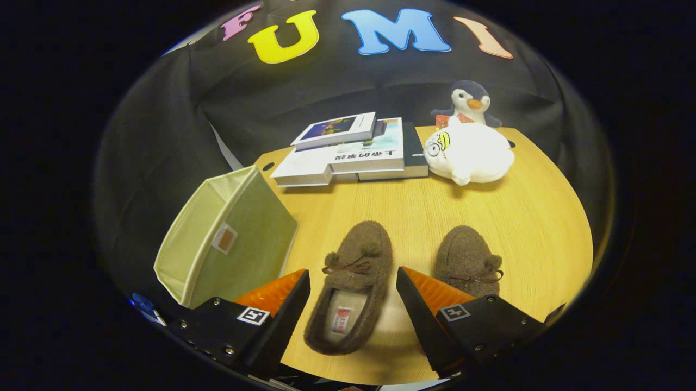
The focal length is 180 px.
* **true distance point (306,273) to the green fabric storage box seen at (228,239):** 14.0cm.
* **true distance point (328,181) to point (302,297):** 30.5cm.
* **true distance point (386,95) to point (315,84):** 28.5cm.
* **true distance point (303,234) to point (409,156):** 30.2cm.
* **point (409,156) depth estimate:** 37.7cm.
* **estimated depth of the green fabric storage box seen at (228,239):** 19.0cm.
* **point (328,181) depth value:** 38.4cm.
